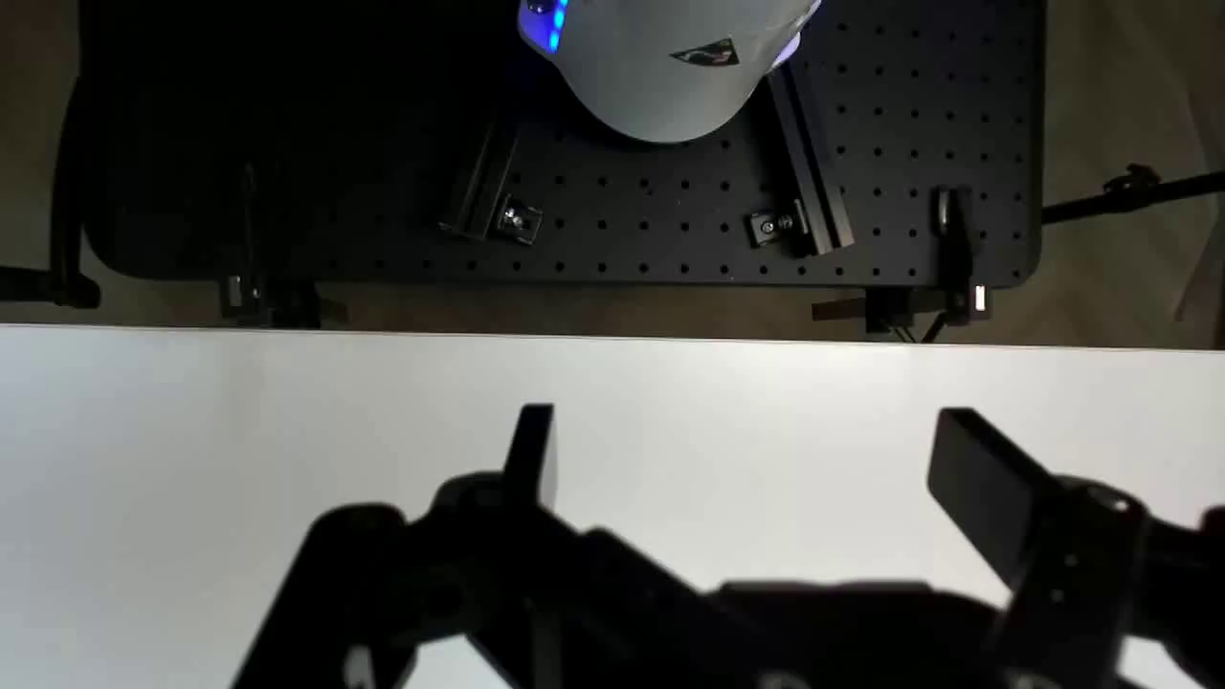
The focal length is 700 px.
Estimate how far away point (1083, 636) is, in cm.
7.8
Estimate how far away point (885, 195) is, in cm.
57.1
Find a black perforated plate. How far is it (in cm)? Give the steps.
Position in the image: (346, 121)
Opposite edges: (104, 135), (1040, 143)
Span in pixels = √((1040 − 104)² + (143 − 135)²) = 936 px
True span ≈ 72.2 cm
Distance = focal length × true span / span in pixels = 700 × 72.2 / 936 = 54.0 cm
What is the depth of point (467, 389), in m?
0.503
